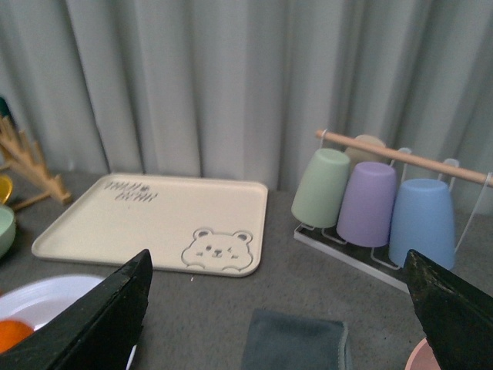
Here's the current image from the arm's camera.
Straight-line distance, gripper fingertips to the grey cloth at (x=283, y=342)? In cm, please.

Roughly 29.4 cm.

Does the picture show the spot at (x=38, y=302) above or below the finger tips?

In the picture, the spot at (x=38, y=302) is below the finger tips.

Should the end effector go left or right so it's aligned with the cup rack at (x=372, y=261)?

Right, judging by the image.

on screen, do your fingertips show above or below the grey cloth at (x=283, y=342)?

In the camera image, the fingertips are above the grey cloth at (x=283, y=342).

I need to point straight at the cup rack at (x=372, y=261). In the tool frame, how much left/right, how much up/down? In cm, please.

Move the gripper 18.1 cm to the right and 25.8 cm down.

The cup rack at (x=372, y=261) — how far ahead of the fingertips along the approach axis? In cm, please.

Still 27.0 cm.

